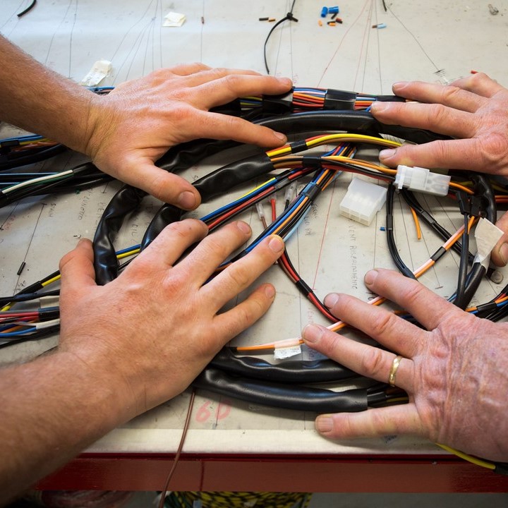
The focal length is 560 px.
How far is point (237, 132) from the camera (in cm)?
48.5
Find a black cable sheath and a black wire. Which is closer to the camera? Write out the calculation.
Black cable sheath: pixel (281, 394), depth ≈ 40.3 cm
Black wire: pixel (391, 235), depth ≈ 47.7 cm
Comparison: 40.3 < 47.7
Answer: black cable sheath
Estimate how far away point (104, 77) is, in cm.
60.3
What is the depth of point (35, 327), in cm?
43.4
